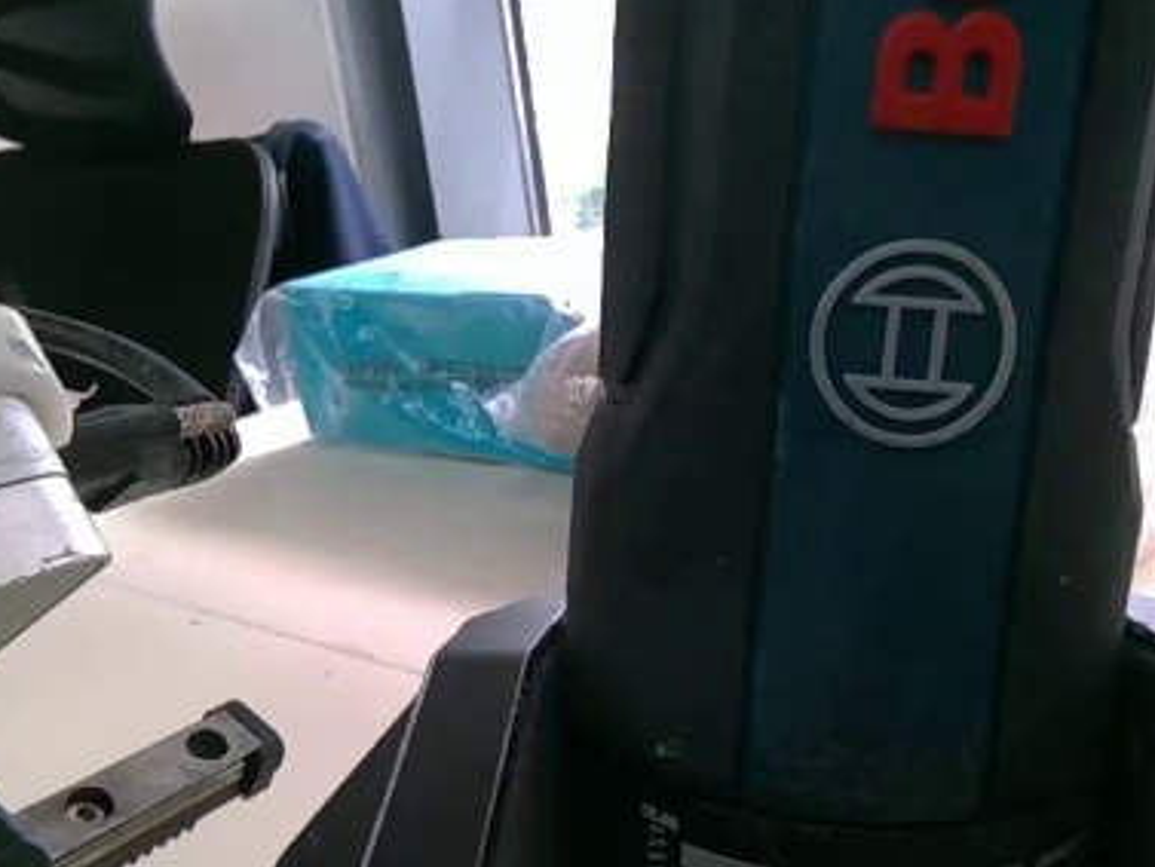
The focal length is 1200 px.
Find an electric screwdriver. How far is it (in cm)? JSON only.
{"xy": [902, 56], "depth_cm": 6.3}
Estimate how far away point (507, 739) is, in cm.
7.2
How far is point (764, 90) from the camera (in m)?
0.064
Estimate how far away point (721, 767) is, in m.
0.074
